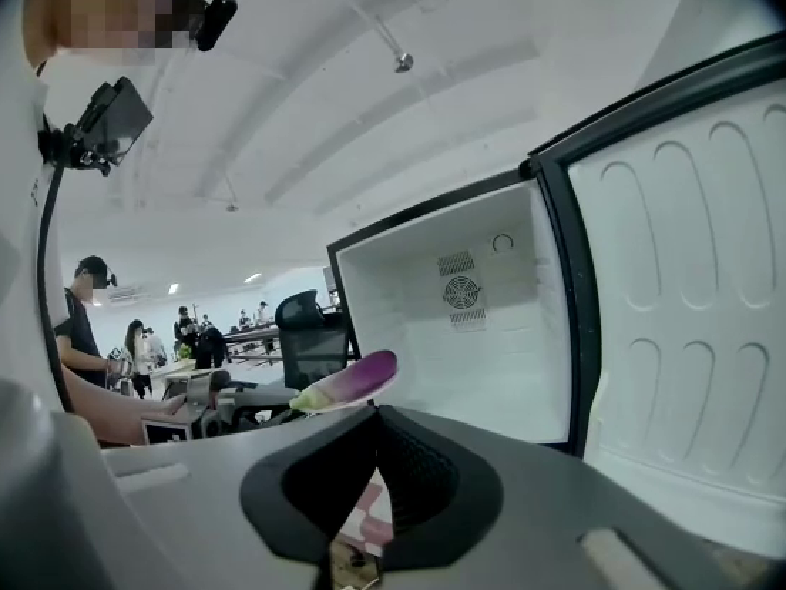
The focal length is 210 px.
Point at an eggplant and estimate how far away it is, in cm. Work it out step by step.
Location: (348, 378)
Edges: (301, 413), (398, 360)
Span in the image = √((398 - 301)² + (413 - 360)²) = 111 px
Real span ≈ 13.7 cm
Distance from the camera = focal length × real span / span in the image = 210 × 13.7 / 111 = 25.9 cm
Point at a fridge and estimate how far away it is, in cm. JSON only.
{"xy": [457, 317], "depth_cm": 53.9}
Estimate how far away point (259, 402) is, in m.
0.231
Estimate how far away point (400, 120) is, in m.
2.766
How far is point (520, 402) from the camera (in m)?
0.398
